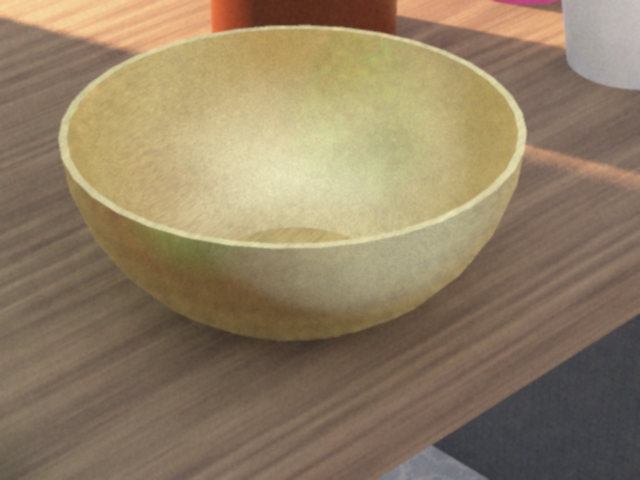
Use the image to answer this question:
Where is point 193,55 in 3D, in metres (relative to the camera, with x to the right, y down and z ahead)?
(-0.051, -0.075, 0.786)

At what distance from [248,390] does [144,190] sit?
0.11 metres

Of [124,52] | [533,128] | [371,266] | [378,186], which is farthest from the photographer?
[124,52]

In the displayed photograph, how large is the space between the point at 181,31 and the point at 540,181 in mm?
220

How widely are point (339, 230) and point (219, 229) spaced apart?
1.91 inches

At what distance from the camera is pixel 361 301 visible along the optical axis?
2.202ft

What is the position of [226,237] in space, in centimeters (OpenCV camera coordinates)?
(-3.8, -0.1, 77.7)

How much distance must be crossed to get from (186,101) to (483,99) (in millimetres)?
123

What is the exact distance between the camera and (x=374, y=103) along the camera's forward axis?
0.80 m

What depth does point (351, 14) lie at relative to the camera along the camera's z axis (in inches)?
35.19

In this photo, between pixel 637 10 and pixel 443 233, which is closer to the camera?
pixel 443 233

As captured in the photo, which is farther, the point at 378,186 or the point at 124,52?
the point at 124,52

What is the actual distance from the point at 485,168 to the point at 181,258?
0.484 ft

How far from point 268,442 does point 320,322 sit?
0.05m

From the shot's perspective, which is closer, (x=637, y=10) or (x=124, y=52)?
(x=637, y=10)

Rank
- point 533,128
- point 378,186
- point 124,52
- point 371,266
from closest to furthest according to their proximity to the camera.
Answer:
point 371,266 < point 378,186 < point 533,128 < point 124,52

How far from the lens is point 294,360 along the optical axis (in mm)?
713

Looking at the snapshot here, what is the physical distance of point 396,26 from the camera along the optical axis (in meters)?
0.94

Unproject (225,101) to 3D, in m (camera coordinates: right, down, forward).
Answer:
(-0.039, -0.057, 0.797)

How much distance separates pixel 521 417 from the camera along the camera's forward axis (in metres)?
2.01

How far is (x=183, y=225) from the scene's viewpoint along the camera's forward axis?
0.77m

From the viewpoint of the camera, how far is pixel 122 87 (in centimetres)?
76.5

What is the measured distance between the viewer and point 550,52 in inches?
36.61
